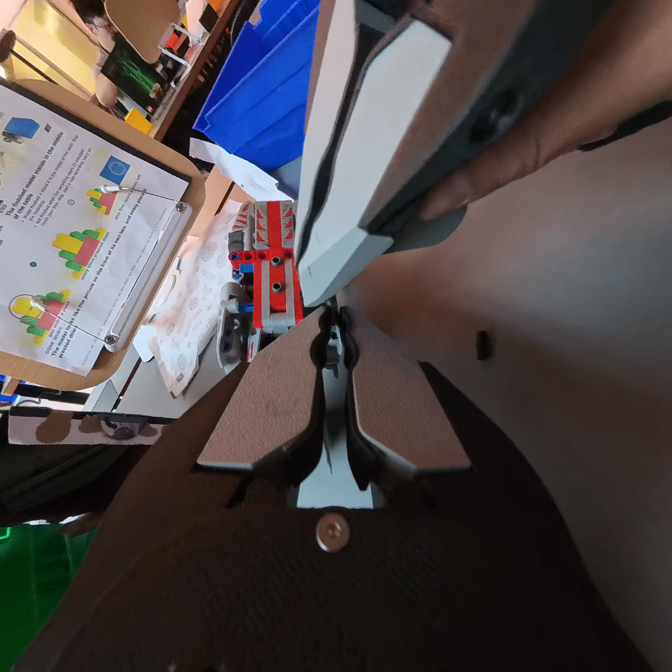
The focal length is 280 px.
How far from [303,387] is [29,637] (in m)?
0.276

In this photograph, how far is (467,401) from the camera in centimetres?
8.1

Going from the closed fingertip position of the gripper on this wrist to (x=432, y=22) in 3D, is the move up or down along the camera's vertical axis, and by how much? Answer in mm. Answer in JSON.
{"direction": "up", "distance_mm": 49}

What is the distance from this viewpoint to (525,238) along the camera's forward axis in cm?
16.6

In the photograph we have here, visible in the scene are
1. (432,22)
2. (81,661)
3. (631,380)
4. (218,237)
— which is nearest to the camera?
(81,661)

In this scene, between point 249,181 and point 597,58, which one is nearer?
point 597,58

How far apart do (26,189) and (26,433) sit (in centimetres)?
31.3

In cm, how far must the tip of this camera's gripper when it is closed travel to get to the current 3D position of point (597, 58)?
11.7

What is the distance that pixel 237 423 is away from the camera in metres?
0.074

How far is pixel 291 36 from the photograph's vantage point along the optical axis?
9.75 inches

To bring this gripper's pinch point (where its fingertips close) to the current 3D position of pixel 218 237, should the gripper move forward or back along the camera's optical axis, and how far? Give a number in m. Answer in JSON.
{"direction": "forward", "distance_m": 0.241}

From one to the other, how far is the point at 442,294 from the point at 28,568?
0.386 meters

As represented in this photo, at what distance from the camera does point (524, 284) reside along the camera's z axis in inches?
6.20

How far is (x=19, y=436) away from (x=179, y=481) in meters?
0.229

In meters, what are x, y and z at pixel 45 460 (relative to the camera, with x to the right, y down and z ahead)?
(-0.320, 0.137, 0.310)

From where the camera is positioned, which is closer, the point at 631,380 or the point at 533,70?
the point at 533,70

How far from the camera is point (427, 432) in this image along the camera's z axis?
2.84 inches

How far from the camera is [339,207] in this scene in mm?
90

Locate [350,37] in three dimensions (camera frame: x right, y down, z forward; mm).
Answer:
(4, -84, 79)

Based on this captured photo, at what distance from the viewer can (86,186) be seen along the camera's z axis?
13.88 inches

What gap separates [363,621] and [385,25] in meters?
0.135

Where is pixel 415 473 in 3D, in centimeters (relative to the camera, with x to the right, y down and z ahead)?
(1.8, 3.1, 6.3)

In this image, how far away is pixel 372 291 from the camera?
222 mm

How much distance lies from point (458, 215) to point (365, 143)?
2.04 inches

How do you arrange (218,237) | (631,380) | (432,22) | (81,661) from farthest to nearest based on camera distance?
(218,237), (631,380), (432,22), (81,661)

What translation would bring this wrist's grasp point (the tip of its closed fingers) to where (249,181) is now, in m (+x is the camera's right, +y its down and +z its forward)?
(-0.126, -0.210, 0.258)

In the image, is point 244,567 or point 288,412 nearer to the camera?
point 244,567
